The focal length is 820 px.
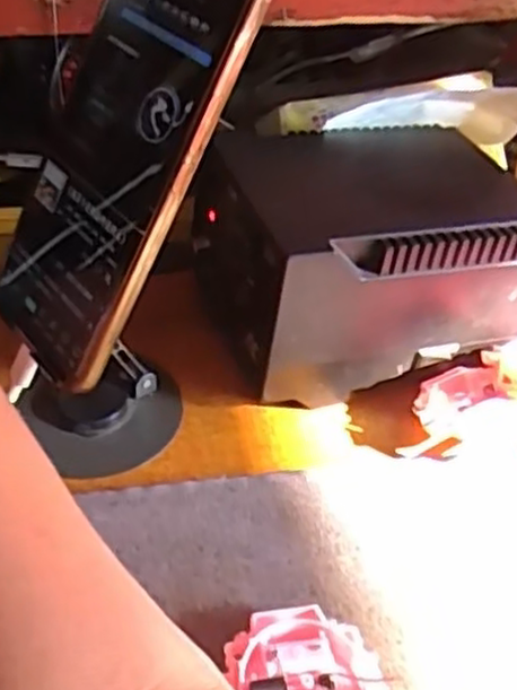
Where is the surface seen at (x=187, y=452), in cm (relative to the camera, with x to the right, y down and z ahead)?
(-3.1, 4.7, 36.2)

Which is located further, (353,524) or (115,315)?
(353,524)

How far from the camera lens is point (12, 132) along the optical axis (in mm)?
511

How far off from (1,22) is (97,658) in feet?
1.02

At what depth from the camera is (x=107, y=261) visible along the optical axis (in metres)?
0.29

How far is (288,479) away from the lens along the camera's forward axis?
1.140ft

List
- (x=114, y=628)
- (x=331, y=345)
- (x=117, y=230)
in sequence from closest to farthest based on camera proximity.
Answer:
1. (x=114, y=628)
2. (x=117, y=230)
3. (x=331, y=345)

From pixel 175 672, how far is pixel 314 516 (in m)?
0.15

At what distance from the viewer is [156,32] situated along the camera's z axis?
0.28m

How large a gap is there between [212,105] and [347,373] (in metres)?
0.15

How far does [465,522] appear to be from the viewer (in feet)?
1.10

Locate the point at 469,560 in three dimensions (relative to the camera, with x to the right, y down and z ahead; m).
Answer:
(0.080, 0.083, 0.324)

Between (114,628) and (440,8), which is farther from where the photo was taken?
(440,8)

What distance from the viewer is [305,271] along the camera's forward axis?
326mm

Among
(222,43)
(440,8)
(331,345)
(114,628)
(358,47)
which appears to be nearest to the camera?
(114,628)

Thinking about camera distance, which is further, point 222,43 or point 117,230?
point 117,230

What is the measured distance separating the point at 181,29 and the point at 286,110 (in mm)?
200

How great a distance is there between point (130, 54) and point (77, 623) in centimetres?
19.6

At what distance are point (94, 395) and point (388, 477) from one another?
13.5cm

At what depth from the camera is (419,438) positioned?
37.5cm

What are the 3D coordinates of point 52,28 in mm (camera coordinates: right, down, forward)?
(-101, -155, 389)

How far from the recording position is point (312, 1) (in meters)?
0.40

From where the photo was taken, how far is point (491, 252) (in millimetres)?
360
